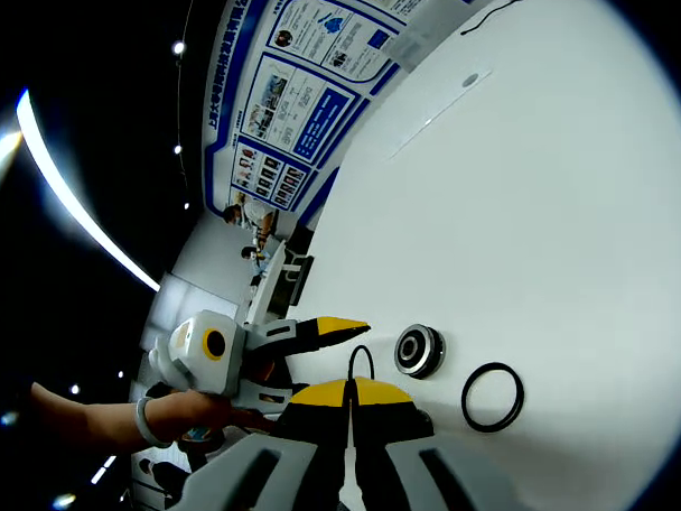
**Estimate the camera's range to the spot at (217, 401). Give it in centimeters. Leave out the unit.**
18.6

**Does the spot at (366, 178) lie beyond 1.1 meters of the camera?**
nope

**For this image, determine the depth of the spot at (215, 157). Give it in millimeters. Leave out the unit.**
2918

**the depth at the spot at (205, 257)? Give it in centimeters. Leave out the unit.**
396.2

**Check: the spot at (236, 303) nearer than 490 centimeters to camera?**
yep

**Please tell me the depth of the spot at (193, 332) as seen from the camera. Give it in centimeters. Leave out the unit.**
16.3

